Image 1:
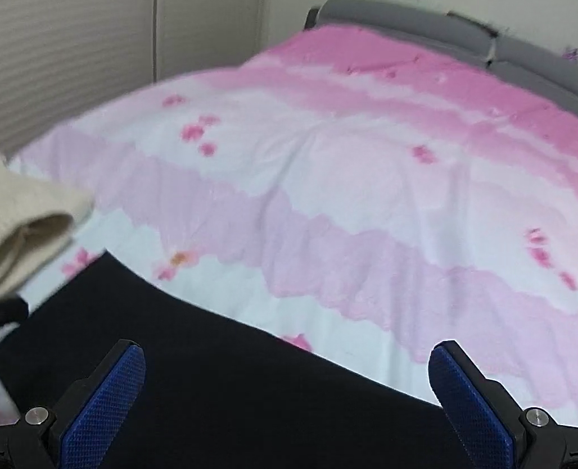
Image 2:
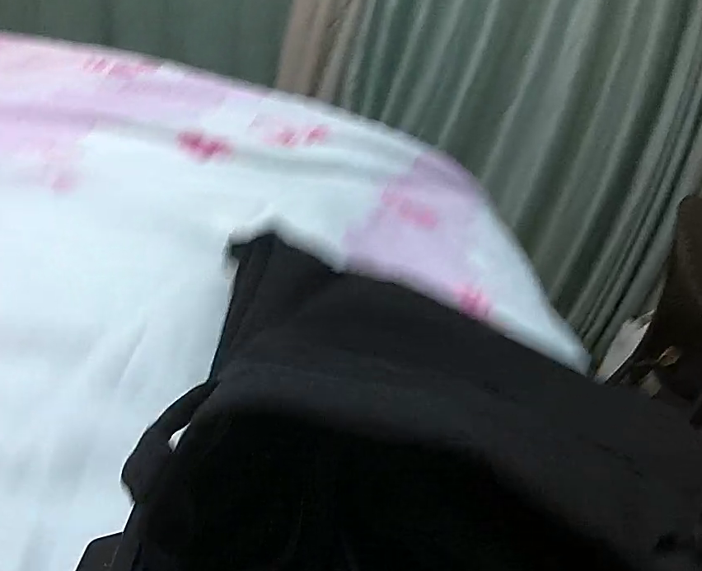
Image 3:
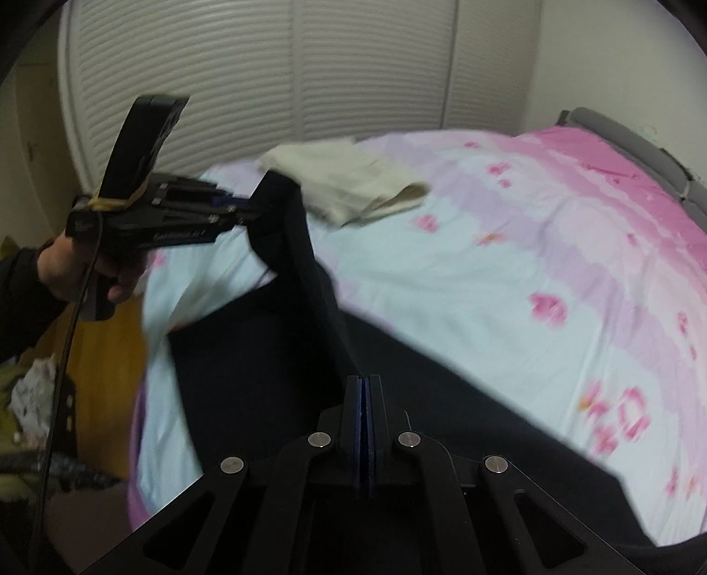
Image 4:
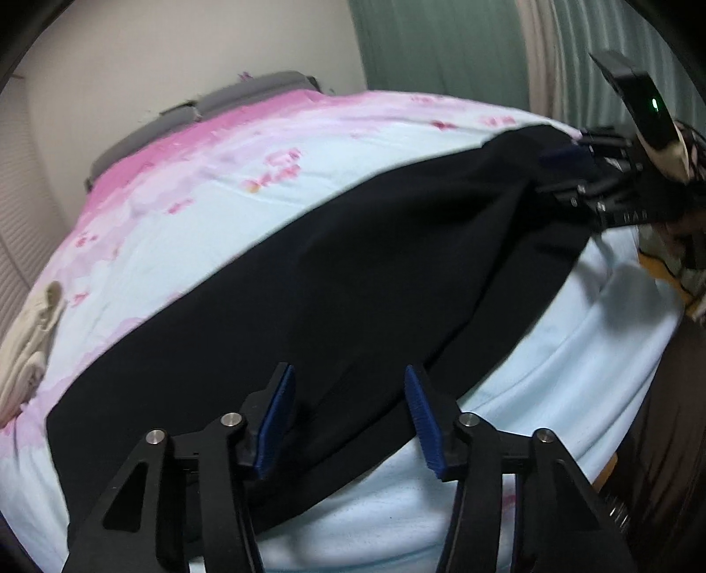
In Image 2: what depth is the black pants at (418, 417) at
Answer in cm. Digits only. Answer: 7.8
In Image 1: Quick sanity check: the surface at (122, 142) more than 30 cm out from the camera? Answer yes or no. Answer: Yes
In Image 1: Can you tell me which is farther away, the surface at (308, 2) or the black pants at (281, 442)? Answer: surface at (308, 2)
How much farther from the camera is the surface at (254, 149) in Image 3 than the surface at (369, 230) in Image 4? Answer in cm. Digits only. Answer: 82.4
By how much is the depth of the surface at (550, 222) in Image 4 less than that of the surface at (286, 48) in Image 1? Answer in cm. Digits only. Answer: 97.5
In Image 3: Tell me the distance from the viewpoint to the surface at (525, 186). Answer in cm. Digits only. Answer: 54.9
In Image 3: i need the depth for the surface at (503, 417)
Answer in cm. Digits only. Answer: 21.8
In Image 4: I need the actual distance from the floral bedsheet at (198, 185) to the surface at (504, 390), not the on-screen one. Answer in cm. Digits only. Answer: 54.2
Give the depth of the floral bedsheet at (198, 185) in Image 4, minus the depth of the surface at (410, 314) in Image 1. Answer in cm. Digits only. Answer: 11.3
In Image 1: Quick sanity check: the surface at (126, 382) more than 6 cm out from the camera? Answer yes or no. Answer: Yes
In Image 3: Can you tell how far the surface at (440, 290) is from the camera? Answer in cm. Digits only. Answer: 34.4
